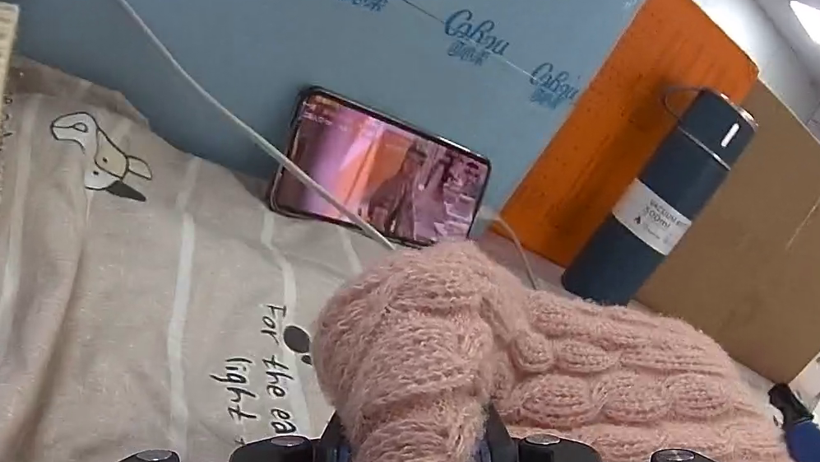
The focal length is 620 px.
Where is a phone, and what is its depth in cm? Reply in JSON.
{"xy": [377, 184], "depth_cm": 38.7}
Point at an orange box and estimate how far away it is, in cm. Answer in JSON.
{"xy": [632, 102], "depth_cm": 52.9}
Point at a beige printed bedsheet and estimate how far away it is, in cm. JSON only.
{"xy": [106, 291], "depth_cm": 19.6}
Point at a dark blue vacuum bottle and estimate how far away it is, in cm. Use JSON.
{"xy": [657, 201], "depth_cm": 50.2}
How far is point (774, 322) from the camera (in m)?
0.727
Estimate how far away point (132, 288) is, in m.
0.205
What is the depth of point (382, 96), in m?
0.375
